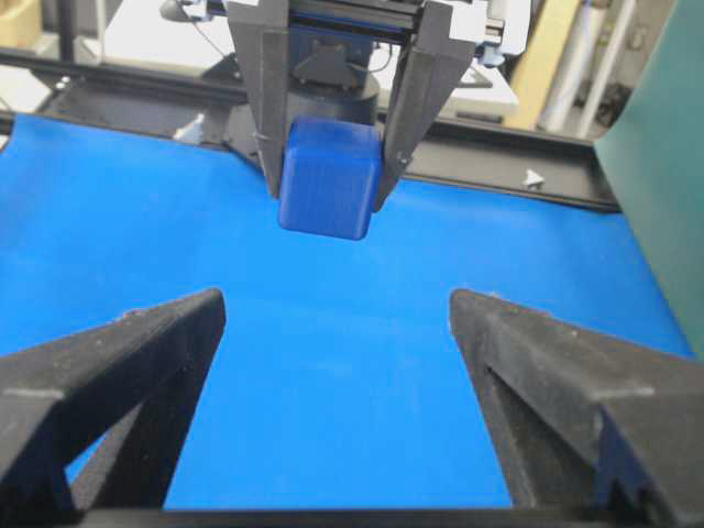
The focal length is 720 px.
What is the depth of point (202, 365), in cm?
14.4
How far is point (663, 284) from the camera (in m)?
0.706
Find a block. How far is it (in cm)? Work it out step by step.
Position in the image: (333, 164)
Opposite edges: (283, 170), (377, 185)
Span in the image = sqrt((377 - 283)^2 + (185 - 170)^2) = 95 px
Physical span ≈ 3.5 cm
Distance = focal length * physical span / span in the image = 720 * 3.5 / 95 = 26.5 cm
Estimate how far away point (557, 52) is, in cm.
248.7
